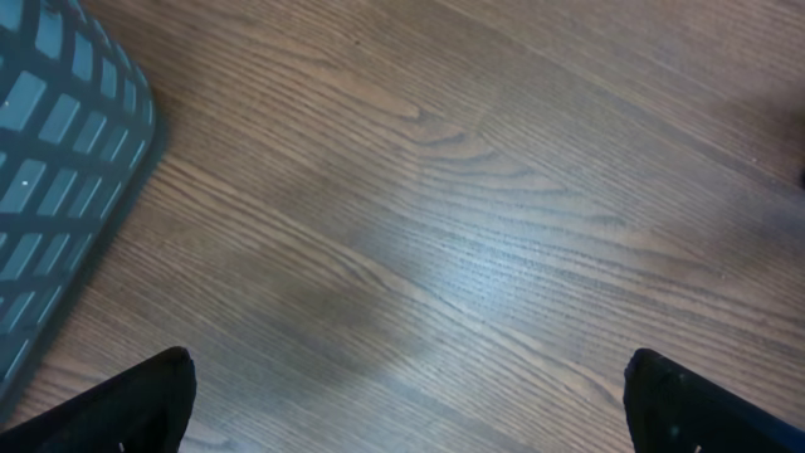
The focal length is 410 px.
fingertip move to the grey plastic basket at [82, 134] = left: 16.2cm, up: 2.6cm and forward: 13.2cm
